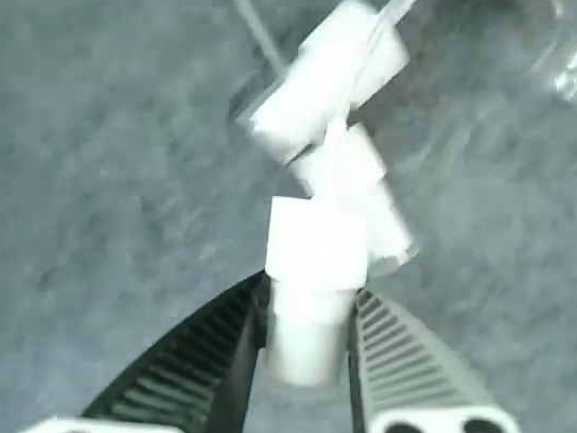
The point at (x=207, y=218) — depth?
16.5 centimetres
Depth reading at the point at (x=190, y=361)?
9.4 centimetres
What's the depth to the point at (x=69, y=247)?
18.0 centimetres
